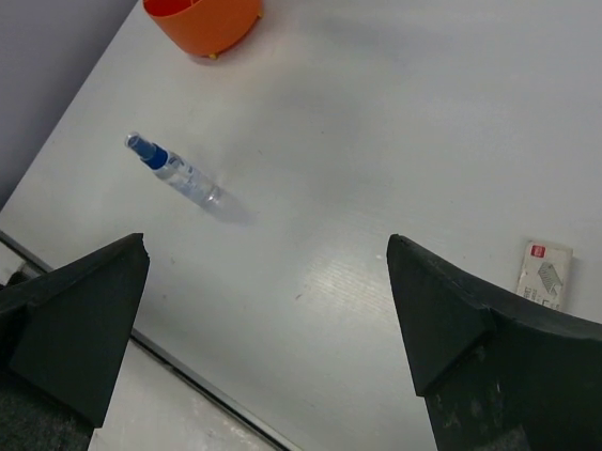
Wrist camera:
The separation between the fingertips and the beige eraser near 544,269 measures 25.1 centimetres.
